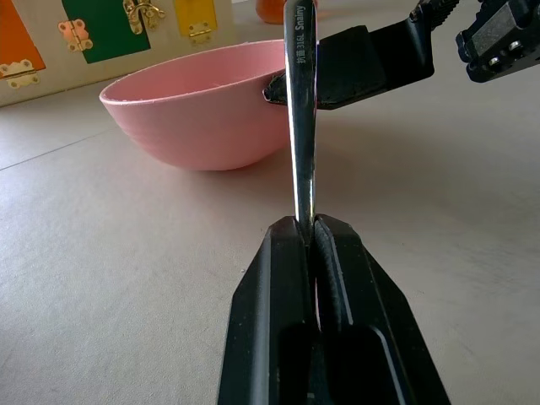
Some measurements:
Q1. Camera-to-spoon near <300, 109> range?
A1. 0.102 meters

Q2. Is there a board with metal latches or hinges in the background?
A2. Yes, there is.

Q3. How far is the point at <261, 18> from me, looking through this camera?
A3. 0.504 meters

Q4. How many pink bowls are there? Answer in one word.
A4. One

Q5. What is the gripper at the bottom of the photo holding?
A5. A shiny metal utensil handle.

